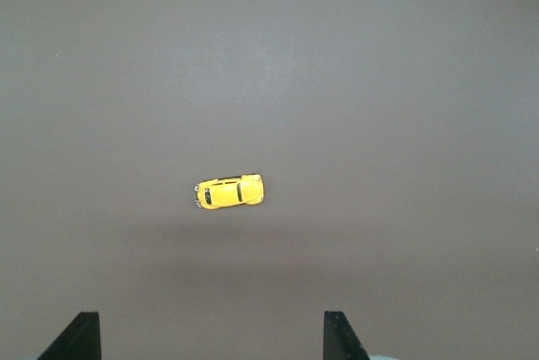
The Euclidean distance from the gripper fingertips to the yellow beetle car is 430 millimetres.
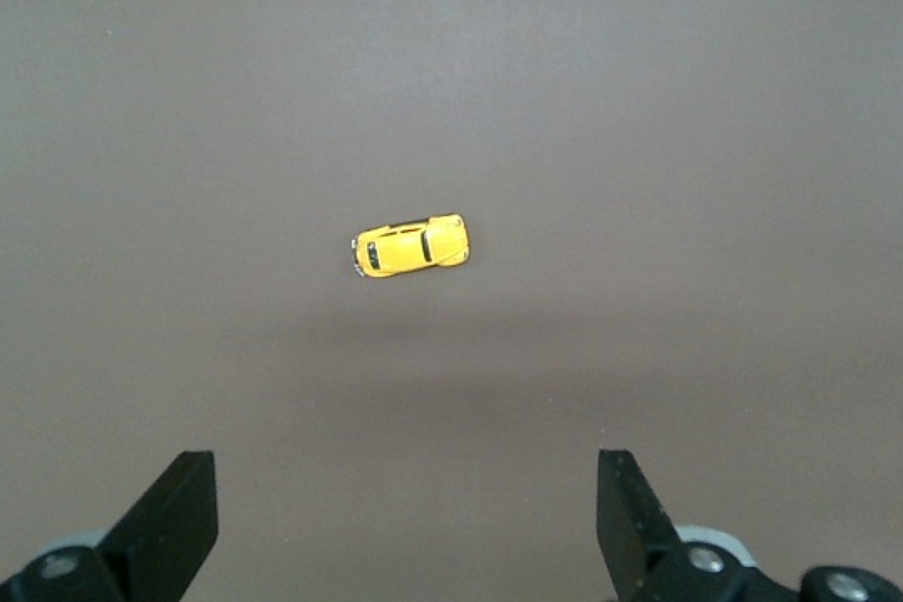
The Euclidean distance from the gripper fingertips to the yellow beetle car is 435 millimetres.
